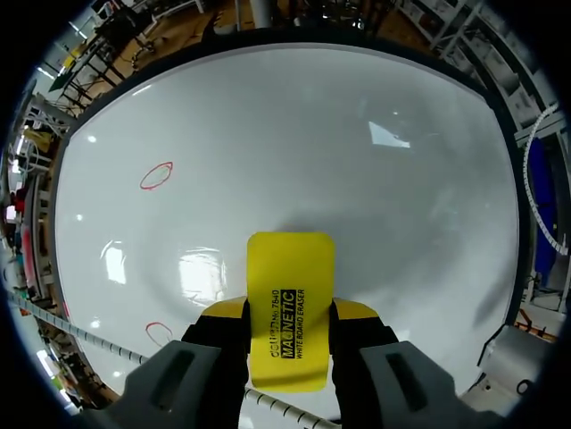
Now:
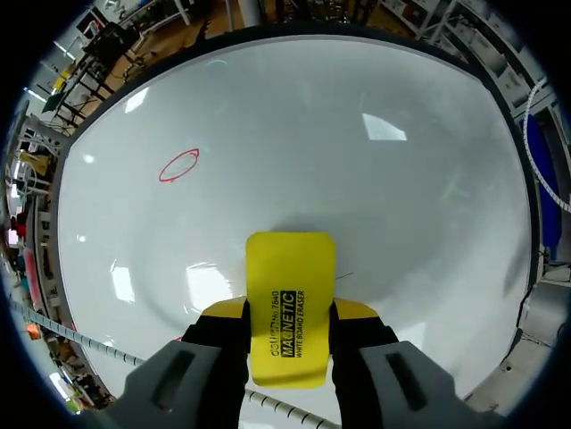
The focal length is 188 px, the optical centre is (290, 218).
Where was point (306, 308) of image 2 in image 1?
moved
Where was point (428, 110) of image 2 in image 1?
[432, 125]
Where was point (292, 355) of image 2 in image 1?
moved
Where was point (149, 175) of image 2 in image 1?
[153, 164]
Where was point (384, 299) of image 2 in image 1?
hidden
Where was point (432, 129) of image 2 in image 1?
[432, 145]
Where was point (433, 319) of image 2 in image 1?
hidden
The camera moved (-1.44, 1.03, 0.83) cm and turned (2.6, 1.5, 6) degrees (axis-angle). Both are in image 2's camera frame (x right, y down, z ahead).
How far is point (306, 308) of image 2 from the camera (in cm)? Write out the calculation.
Same point in image 1: it moved, so can't triangulate
Depth by eye ≈ 8.7 cm
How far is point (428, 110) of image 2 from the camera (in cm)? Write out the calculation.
Same point in image 1: (432, 125)
Lens distortion: too large to triangulate
Depth by eye ≈ 12.8 cm
